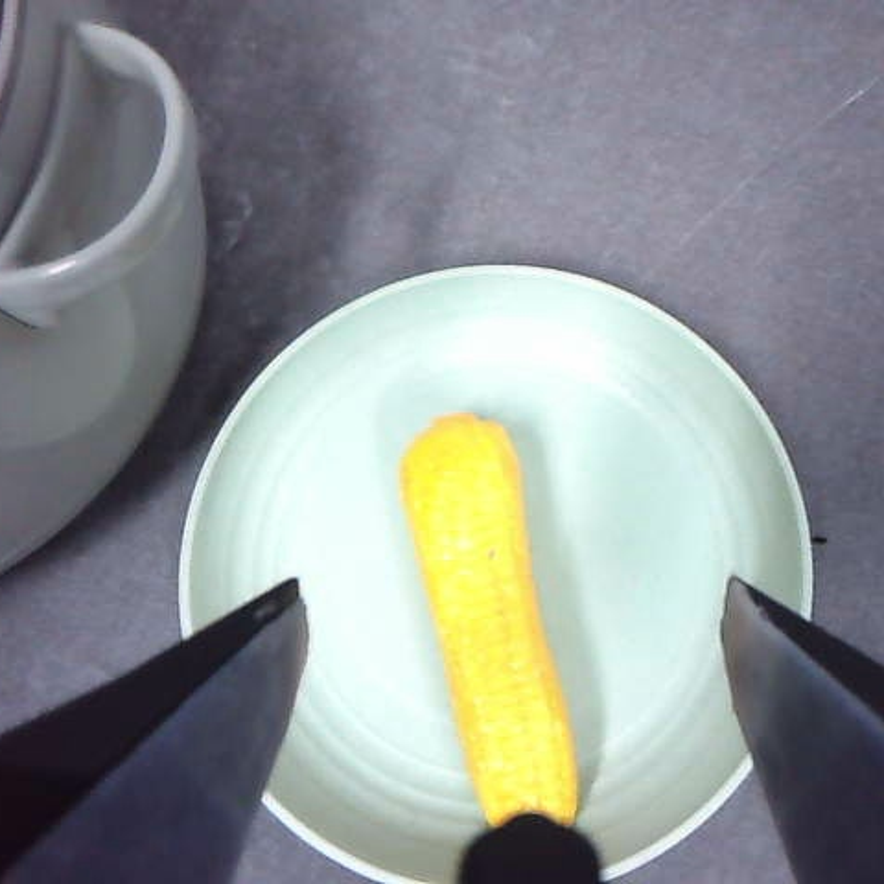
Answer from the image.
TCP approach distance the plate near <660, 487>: 151 millimeters
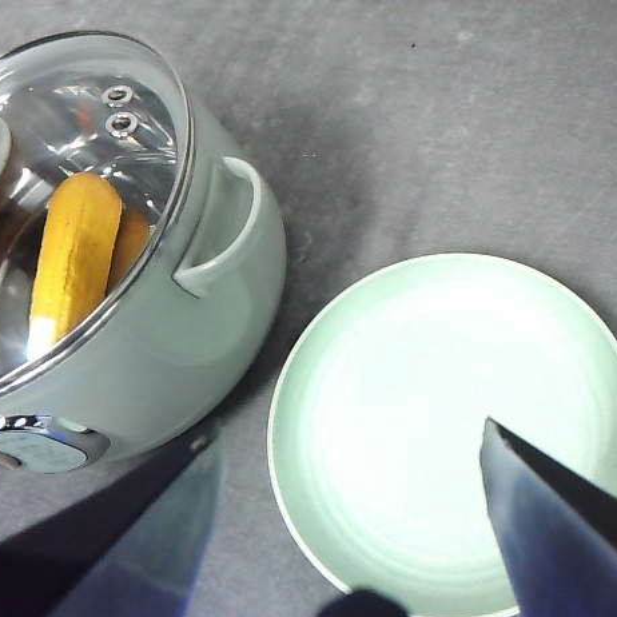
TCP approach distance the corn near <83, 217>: 270 millimeters
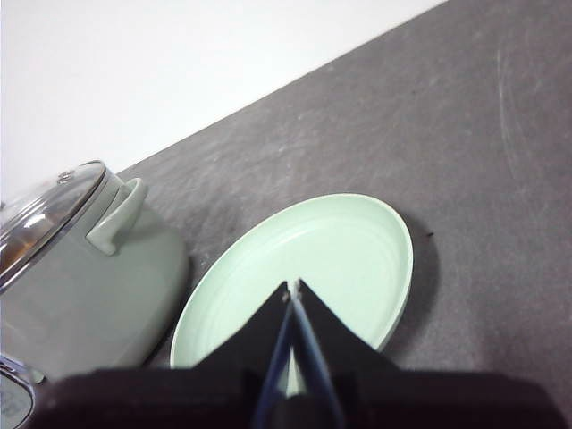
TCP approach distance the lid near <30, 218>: 287 millimeters
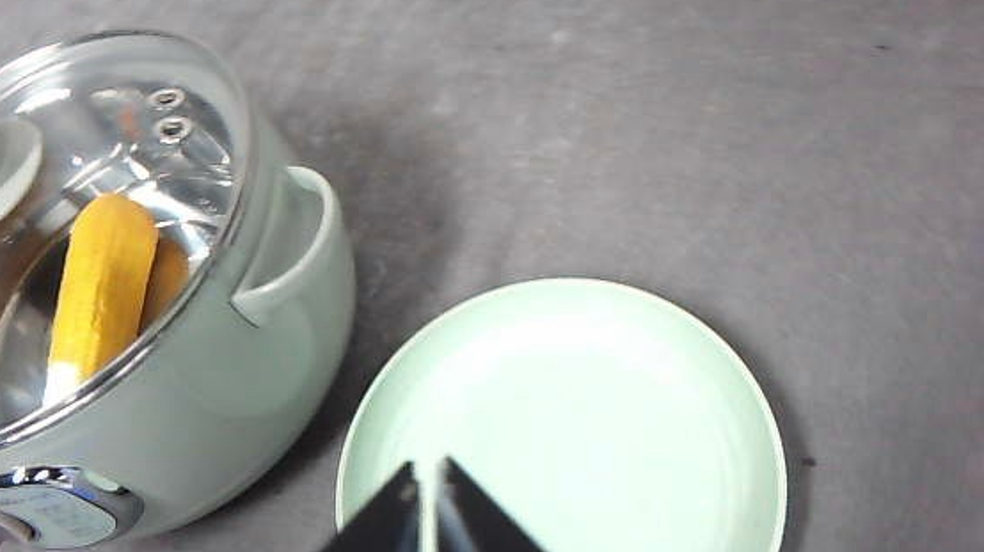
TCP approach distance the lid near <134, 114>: 319 millimeters
